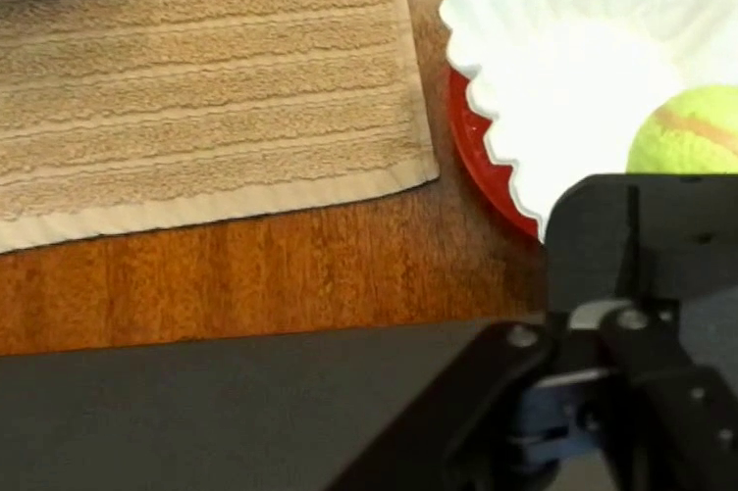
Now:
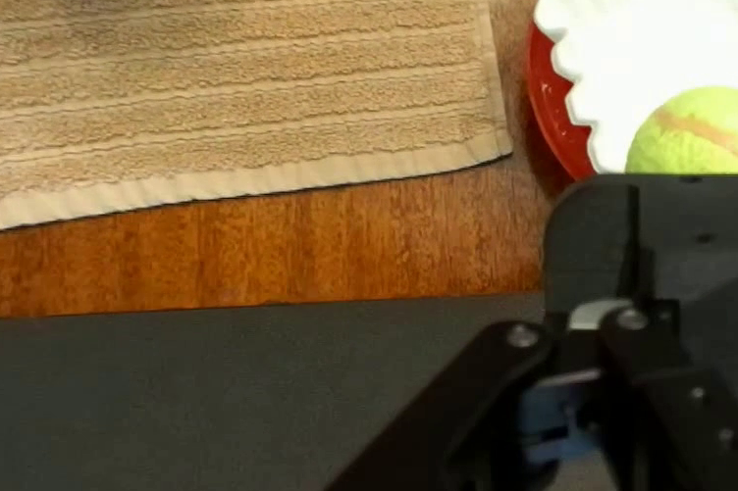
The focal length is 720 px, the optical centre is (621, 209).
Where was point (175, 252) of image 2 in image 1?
[82, 290]
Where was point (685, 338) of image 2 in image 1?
moved
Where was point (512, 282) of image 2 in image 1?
[441, 311]
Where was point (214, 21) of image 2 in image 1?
[116, 46]
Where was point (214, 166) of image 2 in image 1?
[121, 199]
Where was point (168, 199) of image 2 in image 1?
[72, 235]
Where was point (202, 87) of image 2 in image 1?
[106, 117]
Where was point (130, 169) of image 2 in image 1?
[29, 205]
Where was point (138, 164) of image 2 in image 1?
[38, 199]
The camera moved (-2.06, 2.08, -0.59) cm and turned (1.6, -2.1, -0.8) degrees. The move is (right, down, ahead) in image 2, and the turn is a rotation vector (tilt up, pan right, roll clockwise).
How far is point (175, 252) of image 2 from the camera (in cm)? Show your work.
Same point in image 1: (82, 290)
Lens distortion: small
Without the rotation = (82, 290) rotated by (-1.6, 2.1, 0.8) degrees = (119, 301)
Parallax in x = 119 - 175 = -56 px
Pixels from centre = 119 - 621 = -502 px
Depth = (focal length * move right - pixels from centre * move ahead) / parallax = (720 * (-2.06) - (-502) * (-0.59)) / (-56) = (-1483.2 - 296.18) / (-56) = -1779.38 / (-56) = 31.8 cm
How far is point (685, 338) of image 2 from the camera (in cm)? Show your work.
Same point in image 1: it moved, so can't triangulate
Depth: about 14.0 cm
